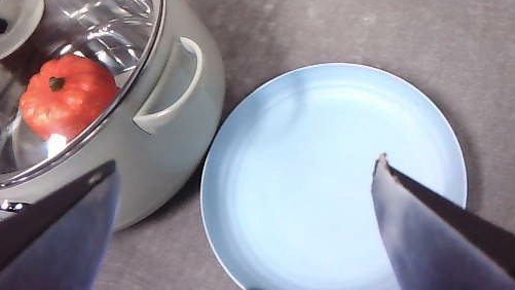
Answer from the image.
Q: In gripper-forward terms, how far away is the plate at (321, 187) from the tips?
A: Roughly 19.7 centimetres ahead of the tips.
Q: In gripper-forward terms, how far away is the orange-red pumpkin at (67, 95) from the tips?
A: Roughly 23.1 centimetres ahead of the tips.
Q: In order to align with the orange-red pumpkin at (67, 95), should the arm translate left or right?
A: Left, I think.
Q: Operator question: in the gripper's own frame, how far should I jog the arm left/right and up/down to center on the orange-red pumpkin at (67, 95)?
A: Move 14.4 centimetres to the left and 7.3 centimetres down.
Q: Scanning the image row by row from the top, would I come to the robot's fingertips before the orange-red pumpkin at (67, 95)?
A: No.
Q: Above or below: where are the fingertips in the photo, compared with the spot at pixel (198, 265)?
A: The fingertips appear above the spot at pixel (198, 265) in the photo.
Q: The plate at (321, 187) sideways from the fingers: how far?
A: Estimate: 6.0 centimetres to the right.
